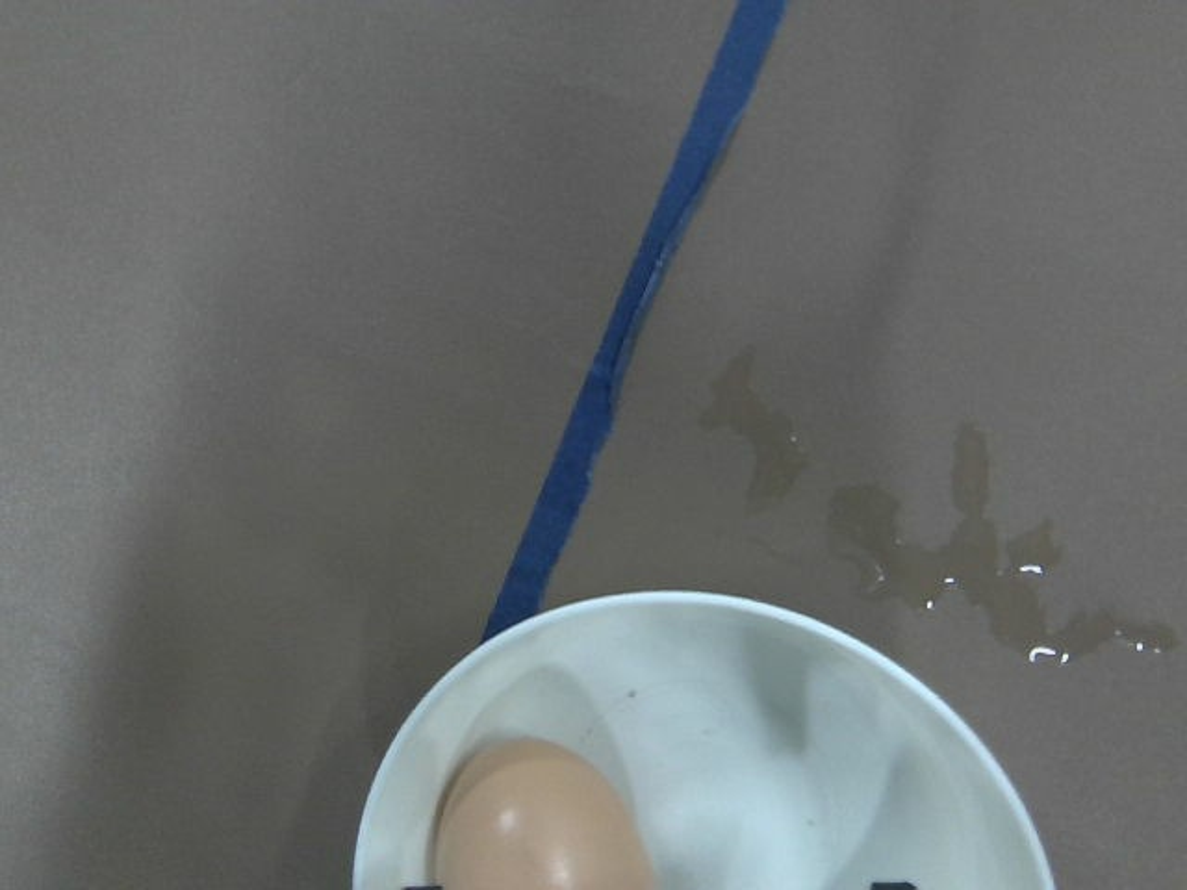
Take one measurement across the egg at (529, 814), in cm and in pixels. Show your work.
Real size ≈ 3.9 cm
Edges: (440, 814), (629, 814)
Apparent size = 629 − 440 = 189 px
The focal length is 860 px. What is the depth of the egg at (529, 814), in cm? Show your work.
Depth = focal length × real size ÷ apparent size = 860 × 3.9 ÷ 189 = 17.7 cm
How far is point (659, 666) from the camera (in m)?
0.190
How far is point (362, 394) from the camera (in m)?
0.202
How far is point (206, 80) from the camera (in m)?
0.204
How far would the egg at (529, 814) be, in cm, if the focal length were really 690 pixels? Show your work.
Depth = focal length × real size ÷ apparent size = 690 × 3.9 ÷ 189 = 14.2 cm
